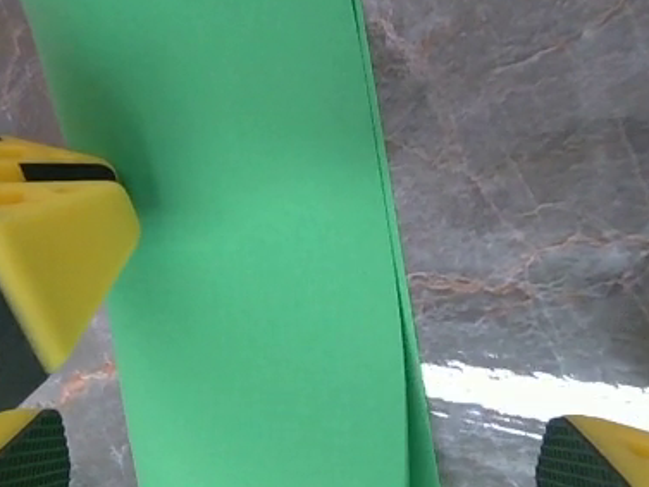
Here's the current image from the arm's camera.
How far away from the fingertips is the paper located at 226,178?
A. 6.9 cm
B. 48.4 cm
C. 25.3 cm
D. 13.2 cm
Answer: A
